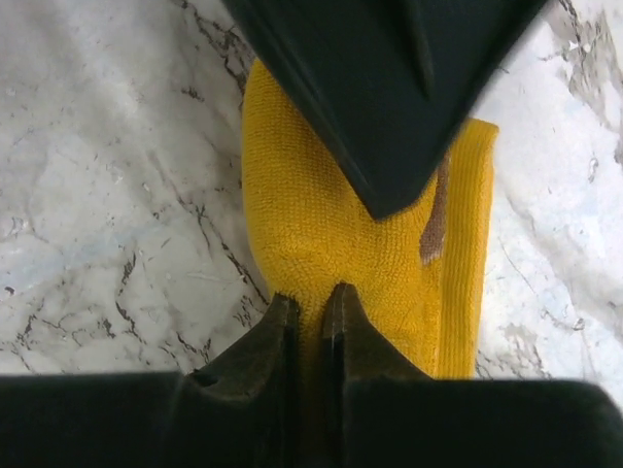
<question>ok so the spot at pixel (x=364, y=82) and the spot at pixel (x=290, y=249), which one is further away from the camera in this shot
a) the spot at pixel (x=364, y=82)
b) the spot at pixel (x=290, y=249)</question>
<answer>b</answer>
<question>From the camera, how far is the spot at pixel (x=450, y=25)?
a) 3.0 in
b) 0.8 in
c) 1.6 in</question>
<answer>a</answer>
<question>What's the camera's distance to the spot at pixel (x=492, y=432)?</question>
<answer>1.2 in.</answer>
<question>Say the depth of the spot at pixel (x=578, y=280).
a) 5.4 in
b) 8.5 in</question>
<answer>b</answer>
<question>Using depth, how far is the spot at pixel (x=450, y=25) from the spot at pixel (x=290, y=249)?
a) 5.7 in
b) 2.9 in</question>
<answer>b</answer>
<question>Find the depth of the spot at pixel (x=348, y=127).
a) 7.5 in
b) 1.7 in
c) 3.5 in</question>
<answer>c</answer>
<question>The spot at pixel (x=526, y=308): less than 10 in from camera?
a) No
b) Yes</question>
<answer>b</answer>
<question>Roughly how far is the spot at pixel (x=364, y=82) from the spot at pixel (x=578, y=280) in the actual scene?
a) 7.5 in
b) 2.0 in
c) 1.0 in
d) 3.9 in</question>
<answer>a</answer>
